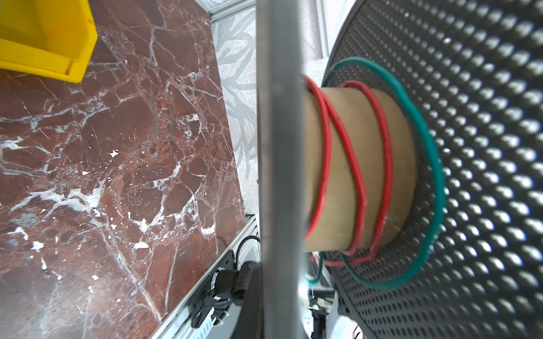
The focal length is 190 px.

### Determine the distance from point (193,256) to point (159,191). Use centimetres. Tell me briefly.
I get 17.5 cm.

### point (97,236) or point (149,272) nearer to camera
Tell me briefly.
I'd say point (97,236).

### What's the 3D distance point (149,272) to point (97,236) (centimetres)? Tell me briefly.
11.5 cm or so.

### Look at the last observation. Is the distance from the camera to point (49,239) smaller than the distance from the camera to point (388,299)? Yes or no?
no

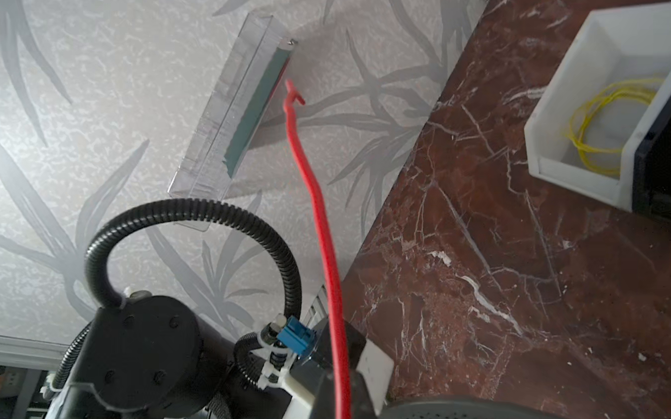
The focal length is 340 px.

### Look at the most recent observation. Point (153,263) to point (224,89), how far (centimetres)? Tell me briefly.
They're about 37.3 cm apart.

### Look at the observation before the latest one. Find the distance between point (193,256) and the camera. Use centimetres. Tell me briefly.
46.0 cm or so.

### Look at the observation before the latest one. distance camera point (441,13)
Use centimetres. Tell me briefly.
It's 6.8 cm away.

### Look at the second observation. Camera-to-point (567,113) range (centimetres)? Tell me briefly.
41.0 cm from the camera.

